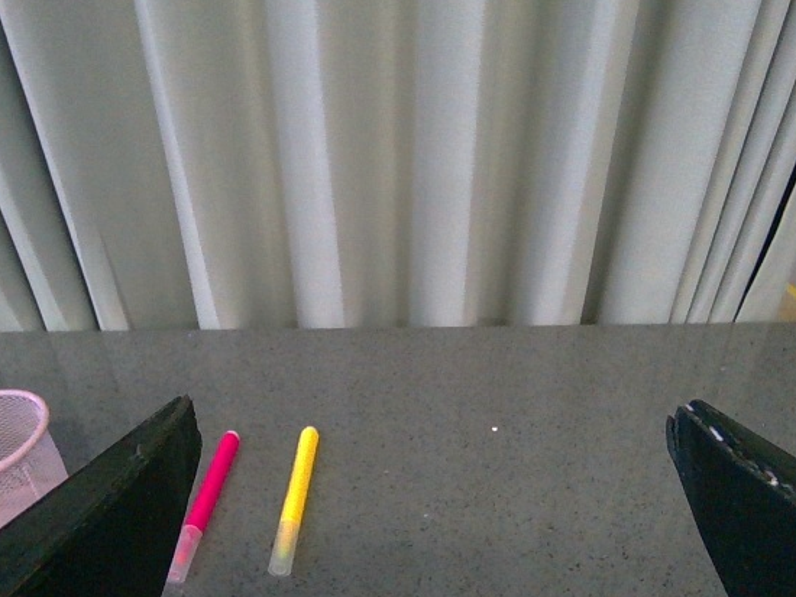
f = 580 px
To bring the tool in line with the pink pen @ <203, 505>, nudge it left.
To point right at the pink pen @ <203, 505>, the image-frame shift for the gripper is down.
